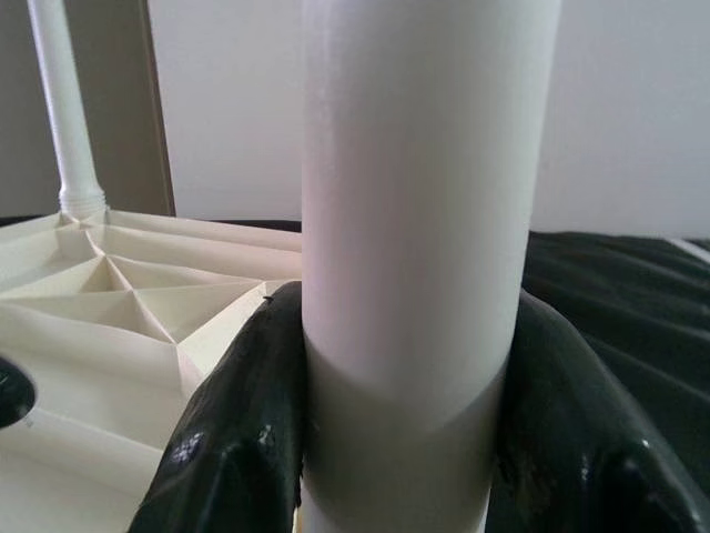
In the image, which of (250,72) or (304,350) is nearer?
(304,350)

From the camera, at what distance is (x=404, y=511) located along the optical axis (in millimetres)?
70

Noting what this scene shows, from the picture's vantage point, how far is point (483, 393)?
0.066m

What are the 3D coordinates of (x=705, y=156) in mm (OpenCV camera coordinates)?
(400, -122, 505)

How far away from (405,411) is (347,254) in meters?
0.024

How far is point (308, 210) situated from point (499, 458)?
0.050 m

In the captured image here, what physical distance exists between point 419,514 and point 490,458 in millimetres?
15

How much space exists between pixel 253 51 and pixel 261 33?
23 millimetres

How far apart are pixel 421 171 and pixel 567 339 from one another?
34mm

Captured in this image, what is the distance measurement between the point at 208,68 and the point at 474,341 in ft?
2.015

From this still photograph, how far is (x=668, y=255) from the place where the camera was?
1.600 feet

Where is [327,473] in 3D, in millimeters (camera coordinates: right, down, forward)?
(-4, 34, 73)

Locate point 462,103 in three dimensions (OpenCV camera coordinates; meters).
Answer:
(0.013, -0.020, 0.055)

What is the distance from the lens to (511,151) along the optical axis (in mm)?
59

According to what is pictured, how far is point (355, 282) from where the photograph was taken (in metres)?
0.061

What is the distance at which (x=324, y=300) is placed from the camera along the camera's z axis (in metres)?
0.064

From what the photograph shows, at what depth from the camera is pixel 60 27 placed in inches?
17.75

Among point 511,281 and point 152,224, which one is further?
point 152,224

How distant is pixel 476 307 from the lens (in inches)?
2.39

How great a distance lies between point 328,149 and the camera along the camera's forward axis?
6.0cm
